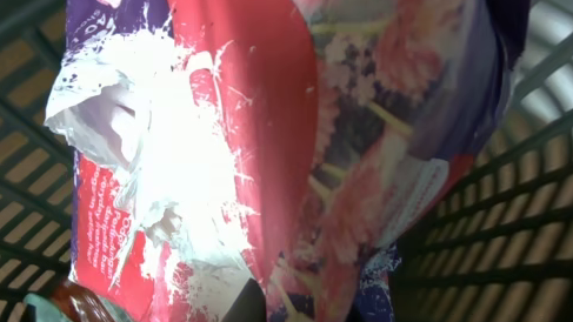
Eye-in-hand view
Q: What's the z-distance of pixel (x=50, y=315) from the camera?
A: 28.3 cm.
Q: Depth of pixel (x=565, y=2) from the viewer?
A: 20.3 cm.
Q: Depth to pixel (x=315, y=309), please.
A: 7.1 cm.
Q: Estimate the distance from the camera to pixel (x=20, y=2).
A: 18.0 cm.
